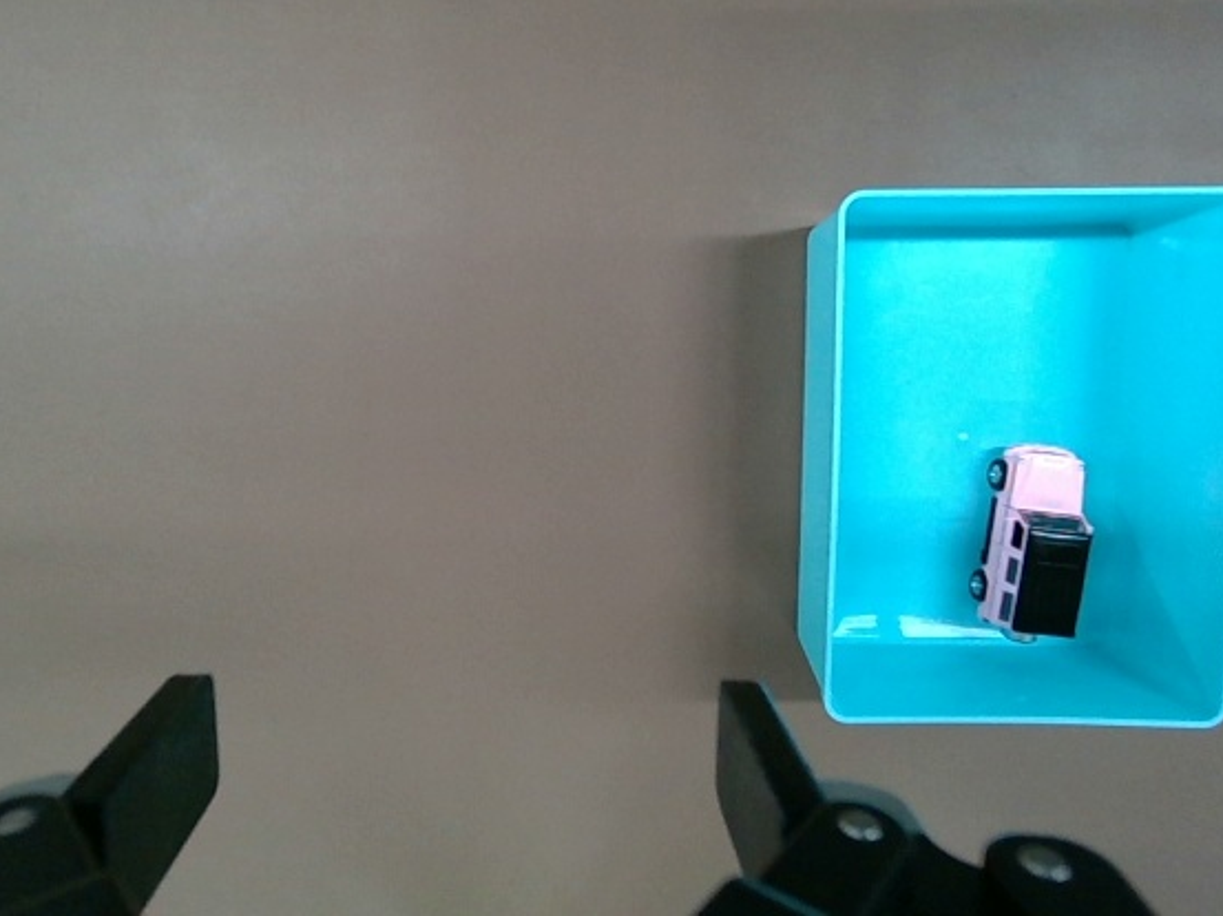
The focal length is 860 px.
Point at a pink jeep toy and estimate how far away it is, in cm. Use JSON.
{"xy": [1036, 552], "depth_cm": 56.5}
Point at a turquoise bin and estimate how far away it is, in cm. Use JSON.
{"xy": [985, 319], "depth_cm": 59.5}
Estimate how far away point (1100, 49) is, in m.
0.574
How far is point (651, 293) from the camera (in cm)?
60.3
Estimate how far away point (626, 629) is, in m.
0.628
